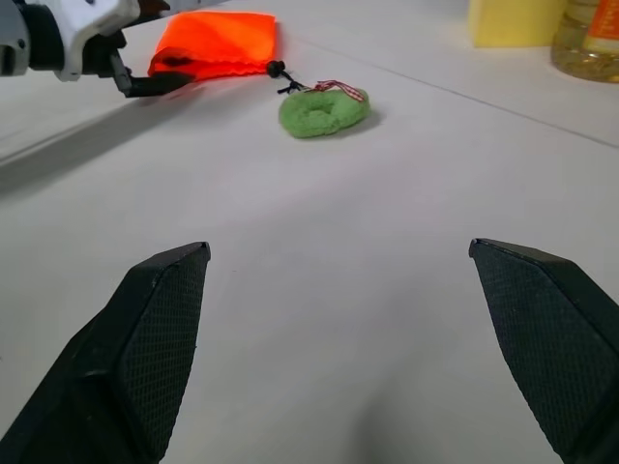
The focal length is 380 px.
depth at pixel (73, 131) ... 35.6 centimetres
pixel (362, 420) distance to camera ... 14.2 centimetres
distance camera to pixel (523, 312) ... 7.7 centimetres
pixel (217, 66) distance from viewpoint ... 39.7 centimetres
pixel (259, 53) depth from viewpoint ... 41.3 centimetres
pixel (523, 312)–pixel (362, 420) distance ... 8.7 centimetres
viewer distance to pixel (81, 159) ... 31.7 centimetres
